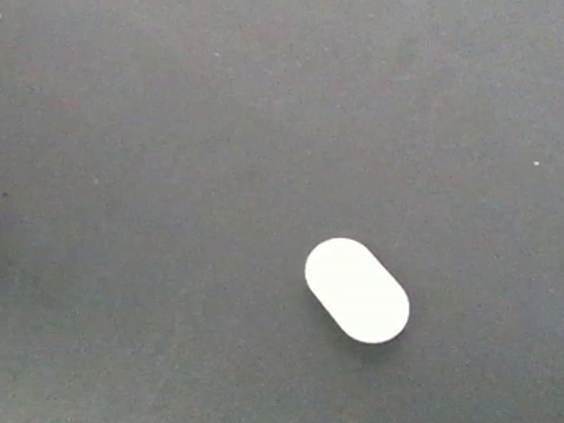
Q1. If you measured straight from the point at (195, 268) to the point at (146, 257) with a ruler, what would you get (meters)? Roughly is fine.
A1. 0.03

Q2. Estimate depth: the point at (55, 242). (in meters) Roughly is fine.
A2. 0.43

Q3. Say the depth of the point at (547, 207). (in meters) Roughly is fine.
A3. 0.44

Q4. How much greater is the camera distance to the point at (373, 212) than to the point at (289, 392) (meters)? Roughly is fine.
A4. 0.07

